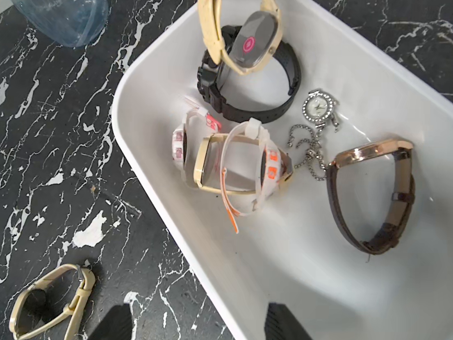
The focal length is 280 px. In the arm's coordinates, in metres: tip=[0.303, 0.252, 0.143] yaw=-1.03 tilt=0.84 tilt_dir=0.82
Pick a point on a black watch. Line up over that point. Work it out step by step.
Black watch: at (251, 90)
Going straight down, the gripper lands at: (250, 288)
Gap right in the picture ≈ 0.008 m
Gap up in the picture ≈ 0.157 m
Picture right, in the arm's axes = (cos(yaw), sin(yaw)) = (cos(-1.03), sin(-1.03)) = (0.515, -0.857)
Picture up, in the arm's axes = (-sin(yaw), cos(yaw)) = (0.857, 0.515)
Move = gap right × picture right + gap up × picture up = 0.008 × (0.515, -0.857) + 0.157 × (0.857, 0.515) = (0.139, 0.074) m
Goal = tip + move = (0.303, 0.252) + (0.139, 0.074) = (0.442, 0.326) m
Length of the move = √(0.139² + 0.074²) = 0.157 m
Already lined up (within 0.02 m)? 0.157 ≥ 0.02, so no
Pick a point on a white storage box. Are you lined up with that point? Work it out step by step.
White storage box: at (141, 150)
Going straight down, the gripper lands at: (250, 288)
Gap right in the picture ≈ -0.074 m
Gap up in the picture ≈ 0.094 m
Picture right, in the arm's axes = (cos(yaw), sin(yaw)) = (cos(-1.03), sin(-1.03)) = (0.515, -0.857)
Picture up, in the arm's axes = (-sin(yaw), cos(yaw)) = (0.857, 0.515)
Move = gap right × picture right + gap up × picture up = -0.074 × (0.515, -0.857) + 0.094 × (0.857, 0.515) = (0.042, 0.112) m
Goal = tip + move = (0.303, 0.252) + (0.042, 0.112) = (0.345, 0.364) m
Length of the move = √(0.042² + 0.112²) = 0.120 m
Lined up (within 0.02 m)? 0.120 ≥ 0.02, so no
